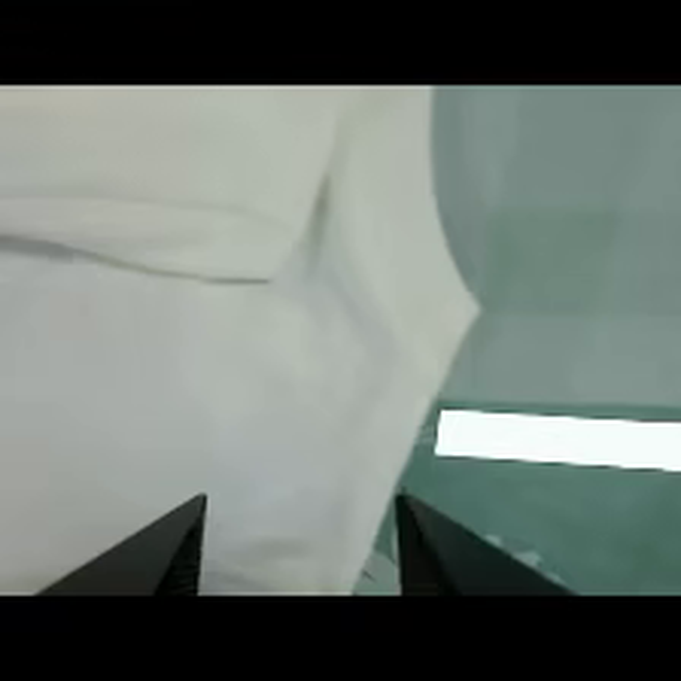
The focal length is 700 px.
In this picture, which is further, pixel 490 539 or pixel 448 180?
pixel 490 539

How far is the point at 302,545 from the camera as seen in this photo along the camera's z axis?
0.35 meters

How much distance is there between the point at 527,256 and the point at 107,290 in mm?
162

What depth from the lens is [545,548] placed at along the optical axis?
1.133ft

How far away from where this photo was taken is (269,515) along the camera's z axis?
0.34m

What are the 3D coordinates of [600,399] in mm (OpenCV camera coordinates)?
(127, 9, 291)

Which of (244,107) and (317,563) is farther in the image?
(317,563)

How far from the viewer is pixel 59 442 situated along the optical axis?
327mm

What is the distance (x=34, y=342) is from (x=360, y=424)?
0.14 m

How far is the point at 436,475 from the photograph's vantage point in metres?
0.32

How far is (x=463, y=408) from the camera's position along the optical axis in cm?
30.0

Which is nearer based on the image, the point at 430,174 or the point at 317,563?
the point at 430,174

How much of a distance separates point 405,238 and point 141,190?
0.10 metres

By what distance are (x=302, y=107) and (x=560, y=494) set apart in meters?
0.21

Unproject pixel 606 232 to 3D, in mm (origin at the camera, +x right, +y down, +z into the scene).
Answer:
(110, -52, 248)

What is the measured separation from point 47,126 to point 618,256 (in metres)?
0.21

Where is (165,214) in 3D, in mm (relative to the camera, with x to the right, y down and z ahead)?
(-48, -61, 257)

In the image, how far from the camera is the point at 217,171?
0.25m

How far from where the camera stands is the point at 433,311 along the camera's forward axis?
273 mm

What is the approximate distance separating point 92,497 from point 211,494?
6.0 centimetres

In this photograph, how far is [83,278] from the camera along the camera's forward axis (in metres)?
0.28
